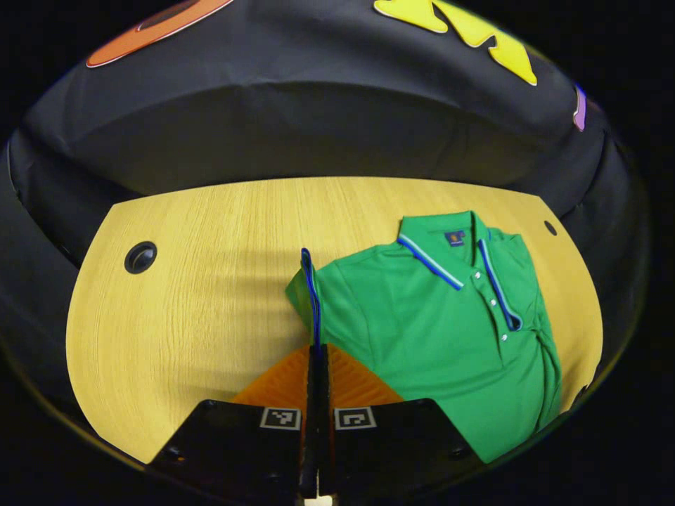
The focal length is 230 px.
How far back from the lens is the surface at x=505, y=183 (inches)? Return JSON.
Answer:
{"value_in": 16.0}
How far does the camera sit from the surface at x=475, y=365 (inches)? Return JSON.
Answer:
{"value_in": 6.9}
Can you see whether the surface at x=503, y=187 or the surface at x=179, y=234 is farther from the camera? Return JSON.
Answer:
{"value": "surface at x=503, y=187"}
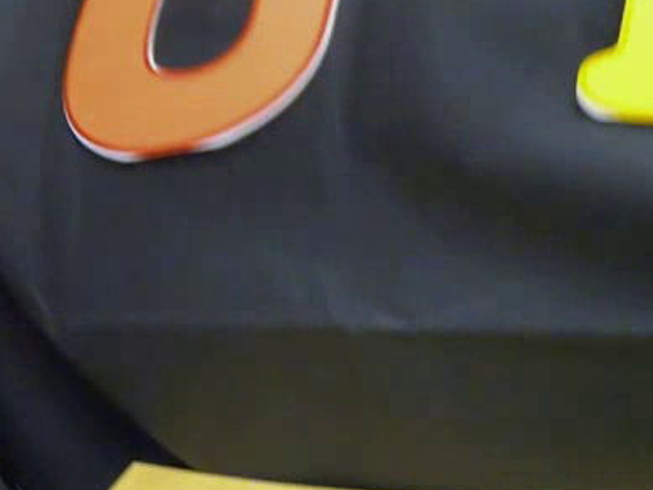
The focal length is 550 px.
How far back from the lens is the surface at x=146, y=472 (inches)? Return JSON.
Answer:
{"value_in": 19.4}
How far does the camera sit from the surface at x=522, y=84 (inches)? Return JSON.
Answer:
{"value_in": 12.2}
Can you see whether the surface at x=353, y=224 or the surface at x=638, y=5 is farther from the camera? Return JSON.
Answer:
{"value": "surface at x=353, y=224"}
